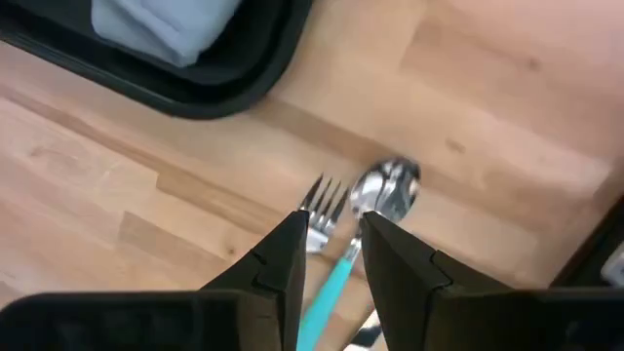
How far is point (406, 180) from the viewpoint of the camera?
0.196 metres

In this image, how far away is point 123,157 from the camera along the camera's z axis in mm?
241

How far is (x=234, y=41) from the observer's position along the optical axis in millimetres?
199

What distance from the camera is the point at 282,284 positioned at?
0.198ft

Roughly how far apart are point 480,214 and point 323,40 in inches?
5.89

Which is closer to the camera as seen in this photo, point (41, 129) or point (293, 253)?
point (293, 253)

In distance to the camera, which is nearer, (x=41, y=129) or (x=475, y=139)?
(x=475, y=139)

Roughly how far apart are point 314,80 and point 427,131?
0.078 metres

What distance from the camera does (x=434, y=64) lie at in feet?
0.612

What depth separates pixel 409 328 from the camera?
70 mm

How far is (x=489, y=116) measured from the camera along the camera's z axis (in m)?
0.189

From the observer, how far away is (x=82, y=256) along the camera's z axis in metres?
0.273

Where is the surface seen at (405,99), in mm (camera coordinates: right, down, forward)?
(58, -46, 195)

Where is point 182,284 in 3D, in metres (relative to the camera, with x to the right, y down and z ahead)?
(-0.107, 0.091, 0.263)

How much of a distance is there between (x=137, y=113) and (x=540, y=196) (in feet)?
0.911

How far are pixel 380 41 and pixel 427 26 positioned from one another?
0.027 meters
